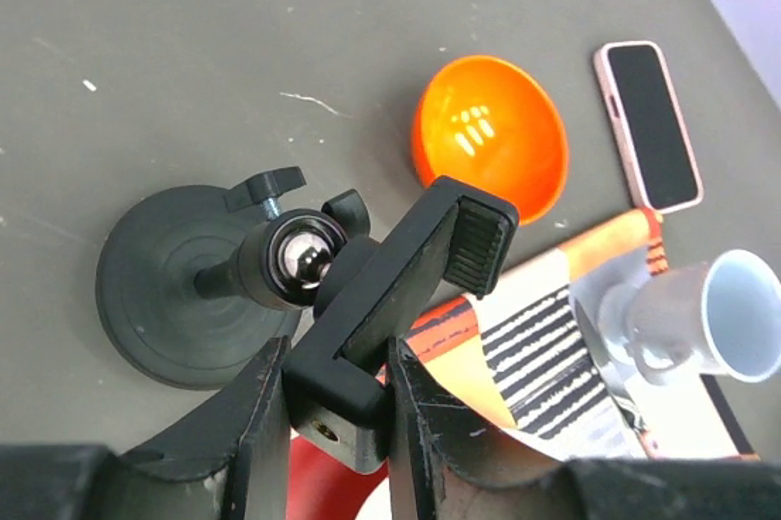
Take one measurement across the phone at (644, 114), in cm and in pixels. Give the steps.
Physical size ~ 15.3 cm
Edges: (624, 43), (673, 211)
Size in the image = sqrt((673 - 624)**2 + (211 - 43)**2) = 175 px
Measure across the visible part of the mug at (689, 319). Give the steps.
Physical size ~ 7.2 cm
Edges: (689, 268), (690, 374)
Size in the image = sqrt((690 - 689)**2 + (374 - 268)**2) = 106 px
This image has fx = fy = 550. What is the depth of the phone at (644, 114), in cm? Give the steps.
Distance from the camera = focal length * physical size / size in the image = 550 * 15.3 / 175 = 48.1 cm
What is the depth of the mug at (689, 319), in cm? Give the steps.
Distance from the camera = focal length * physical size / size in the image = 550 * 7.2 / 106 = 37.4 cm
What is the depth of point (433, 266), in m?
0.15
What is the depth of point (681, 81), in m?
0.52
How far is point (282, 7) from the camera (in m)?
0.37
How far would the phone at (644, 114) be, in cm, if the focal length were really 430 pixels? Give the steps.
Distance from the camera = focal length * physical size / size in the image = 430 * 15.3 / 175 = 37.6 cm
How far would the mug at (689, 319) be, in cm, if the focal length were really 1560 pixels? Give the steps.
Distance from the camera = focal length * physical size / size in the image = 1560 * 7.2 / 106 = 106.0 cm
